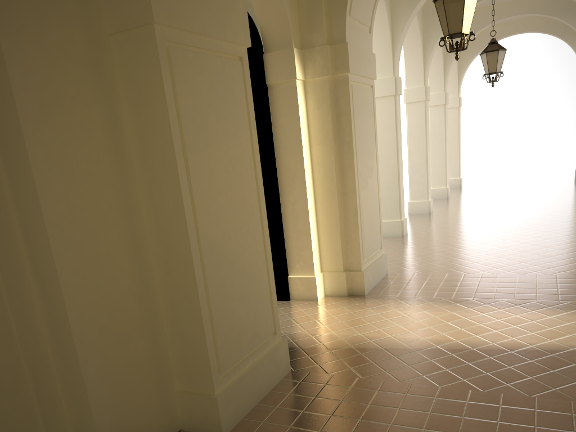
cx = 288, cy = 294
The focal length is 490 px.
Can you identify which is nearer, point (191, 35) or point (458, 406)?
point (191, 35)

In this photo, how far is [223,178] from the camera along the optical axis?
4638mm

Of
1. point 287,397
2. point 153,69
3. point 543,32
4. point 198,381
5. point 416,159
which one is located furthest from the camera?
point 543,32

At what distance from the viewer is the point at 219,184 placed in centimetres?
458

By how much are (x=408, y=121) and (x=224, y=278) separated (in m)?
13.3

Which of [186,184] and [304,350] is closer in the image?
[186,184]

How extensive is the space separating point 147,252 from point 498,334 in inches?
176

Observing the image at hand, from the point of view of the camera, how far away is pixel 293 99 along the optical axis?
766cm

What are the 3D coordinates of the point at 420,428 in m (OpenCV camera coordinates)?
(1.20, 1.22, 4.48)

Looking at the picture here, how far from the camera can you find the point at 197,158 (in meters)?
4.27

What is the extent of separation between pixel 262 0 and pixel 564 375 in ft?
21.1

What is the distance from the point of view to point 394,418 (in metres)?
4.69

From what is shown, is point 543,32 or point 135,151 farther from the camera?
point 543,32

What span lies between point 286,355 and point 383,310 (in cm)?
241

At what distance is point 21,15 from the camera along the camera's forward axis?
10.7 feet

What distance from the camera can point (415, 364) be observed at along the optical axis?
5.73 metres

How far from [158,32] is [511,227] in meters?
11.3

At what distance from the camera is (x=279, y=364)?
567cm

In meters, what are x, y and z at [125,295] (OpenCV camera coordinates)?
(-1.38, 0.01, 4.18)

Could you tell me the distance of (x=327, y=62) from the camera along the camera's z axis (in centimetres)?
753

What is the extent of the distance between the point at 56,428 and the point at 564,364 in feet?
16.6

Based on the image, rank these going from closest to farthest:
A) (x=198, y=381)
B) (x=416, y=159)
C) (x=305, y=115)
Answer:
(x=198, y=381) → (x=305, y=115) → (x=416, y=159)

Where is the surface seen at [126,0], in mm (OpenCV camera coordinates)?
(-1230, -2239, 3747)
